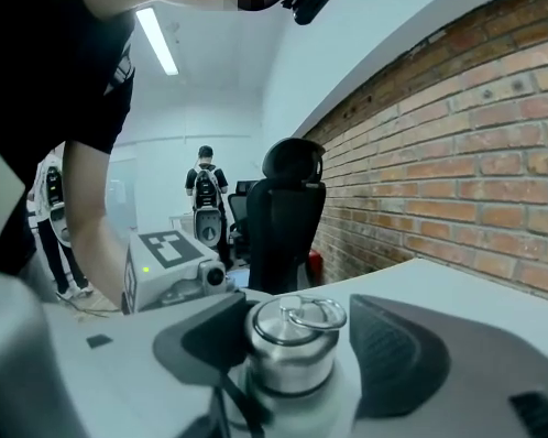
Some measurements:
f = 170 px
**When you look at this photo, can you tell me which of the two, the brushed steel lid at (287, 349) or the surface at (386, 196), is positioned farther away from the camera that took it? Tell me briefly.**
I think the surface at (386, 196).

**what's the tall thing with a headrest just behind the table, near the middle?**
it's an office chair.

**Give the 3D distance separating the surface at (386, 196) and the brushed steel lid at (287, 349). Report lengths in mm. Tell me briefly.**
Around 644 mm.

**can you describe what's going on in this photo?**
a gripper is closing around a container with a shiny metal top on a pale table. behind it there's an office-like room with a swivel chair and a few people standing around, some with equipment on their backs. a long wall runs along the right side and a strip light hangs from the ceiling.

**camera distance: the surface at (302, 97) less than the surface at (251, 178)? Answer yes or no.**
Yes

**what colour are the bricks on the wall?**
orangey brown

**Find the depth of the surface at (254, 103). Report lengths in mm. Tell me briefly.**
It's 2934 mm away.

